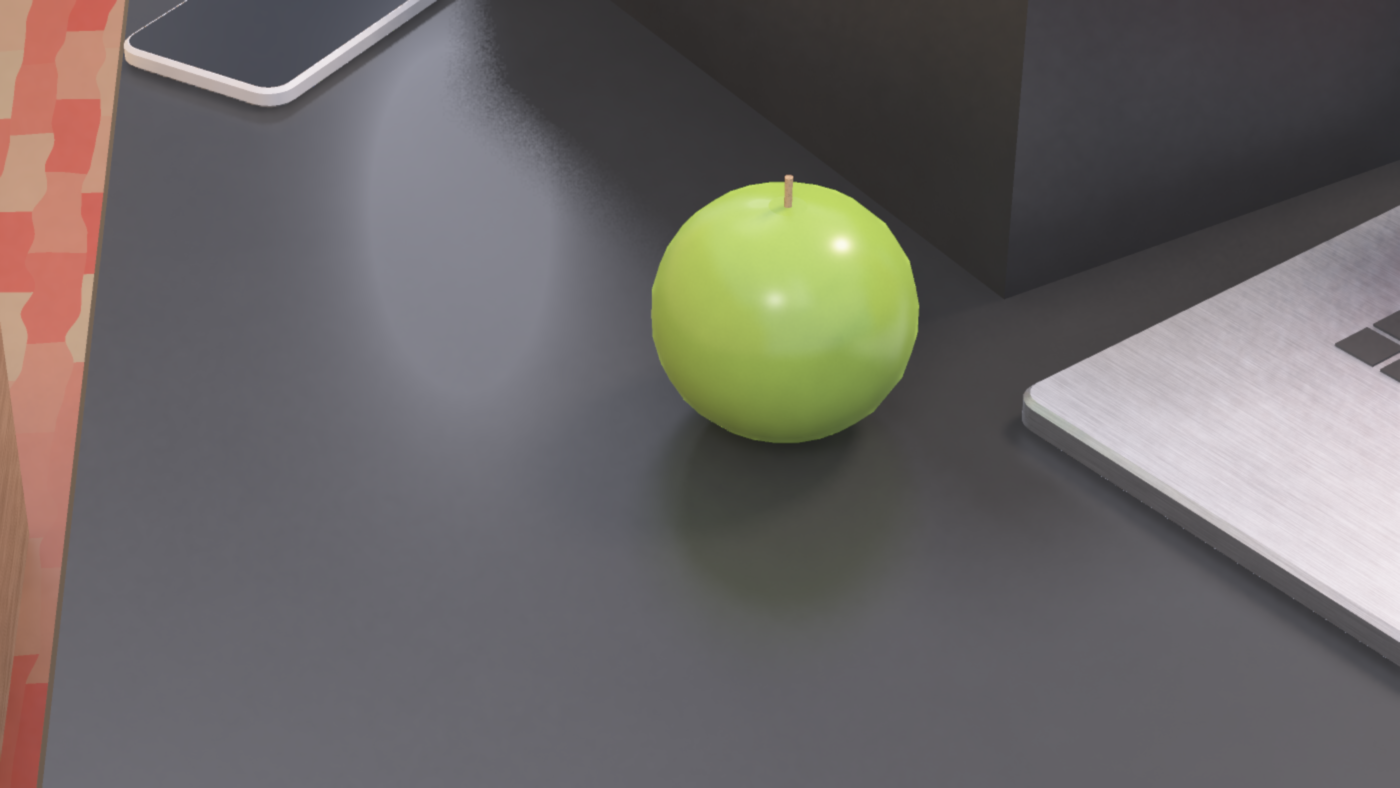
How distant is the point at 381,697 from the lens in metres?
0.875

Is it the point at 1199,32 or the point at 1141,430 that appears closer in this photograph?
the point at 1141,430

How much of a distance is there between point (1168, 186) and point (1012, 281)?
2.69 inches

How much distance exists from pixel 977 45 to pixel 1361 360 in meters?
0.162

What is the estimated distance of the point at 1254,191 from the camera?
1.096 meters

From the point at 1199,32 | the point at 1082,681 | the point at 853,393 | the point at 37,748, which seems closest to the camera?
the point at 1082,681

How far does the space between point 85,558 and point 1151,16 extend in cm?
38.8

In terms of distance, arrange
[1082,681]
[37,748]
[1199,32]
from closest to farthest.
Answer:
1. [1082,681]
2. [1199,32]
3. [37,748]

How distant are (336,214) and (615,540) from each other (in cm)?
21.5

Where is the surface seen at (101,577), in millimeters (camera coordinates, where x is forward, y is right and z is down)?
(919, -178, 54)

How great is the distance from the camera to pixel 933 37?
104.0cm

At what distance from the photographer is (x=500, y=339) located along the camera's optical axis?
1.027 m

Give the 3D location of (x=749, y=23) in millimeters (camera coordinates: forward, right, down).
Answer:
(1142, 18, -137)

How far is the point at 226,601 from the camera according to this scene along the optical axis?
910 mm

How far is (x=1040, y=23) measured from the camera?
0.996 m

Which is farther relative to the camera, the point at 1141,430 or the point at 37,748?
the point at 37,748

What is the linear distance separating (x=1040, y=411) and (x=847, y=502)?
7.2 centimetres

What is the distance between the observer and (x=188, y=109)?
115.3cm

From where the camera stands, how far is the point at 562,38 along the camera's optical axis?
1203mm

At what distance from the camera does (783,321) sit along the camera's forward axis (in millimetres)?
930

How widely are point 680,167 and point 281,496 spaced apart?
0.237 meters

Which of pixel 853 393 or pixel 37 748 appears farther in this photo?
pixel 37 748

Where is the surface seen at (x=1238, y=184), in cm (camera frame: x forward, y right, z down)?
(108.9, 18.9, -7.4)
